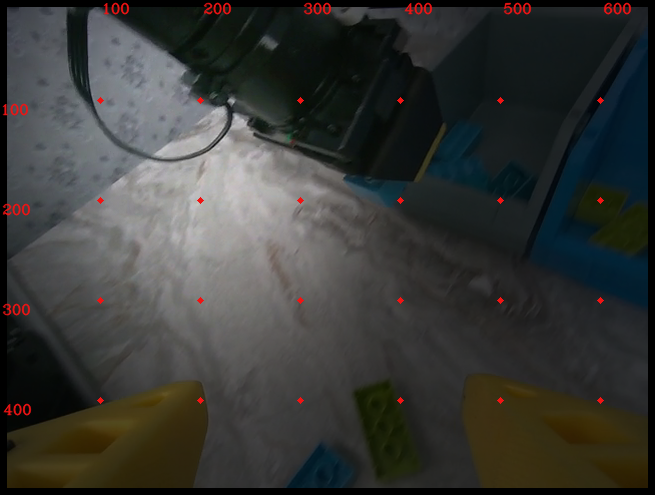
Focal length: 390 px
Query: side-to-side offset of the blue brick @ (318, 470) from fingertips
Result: left by 0.8 cm
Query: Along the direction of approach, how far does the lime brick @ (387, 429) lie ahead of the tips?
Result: ~12.6 cm
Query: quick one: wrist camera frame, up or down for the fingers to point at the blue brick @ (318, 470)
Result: down
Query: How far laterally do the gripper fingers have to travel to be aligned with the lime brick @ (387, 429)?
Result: right by 4.1 cm
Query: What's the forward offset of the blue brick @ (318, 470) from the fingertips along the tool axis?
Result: ~10.8 cm
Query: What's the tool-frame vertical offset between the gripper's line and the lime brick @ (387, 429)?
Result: down by 16.3 cm
